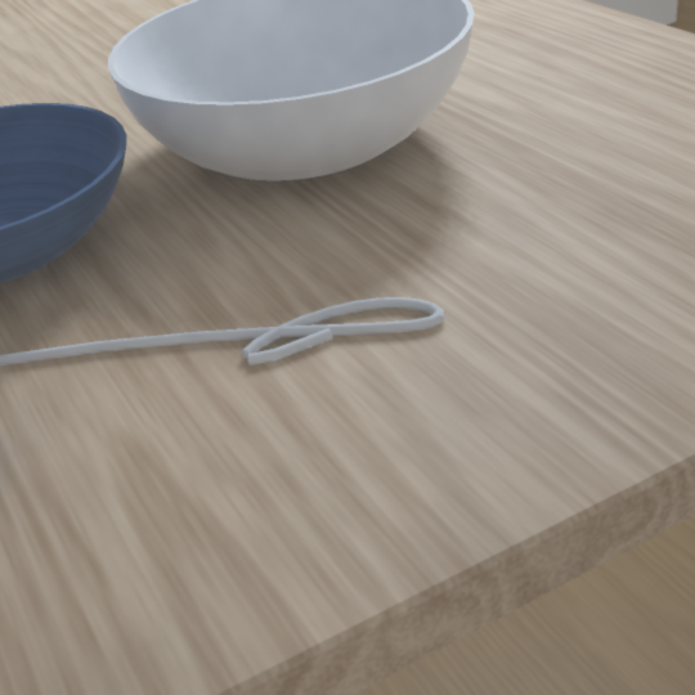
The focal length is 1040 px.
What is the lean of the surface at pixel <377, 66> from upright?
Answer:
45°.
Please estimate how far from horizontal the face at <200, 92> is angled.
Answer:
45°.
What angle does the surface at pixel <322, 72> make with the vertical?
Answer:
50°.
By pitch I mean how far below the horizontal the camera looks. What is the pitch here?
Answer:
35°.
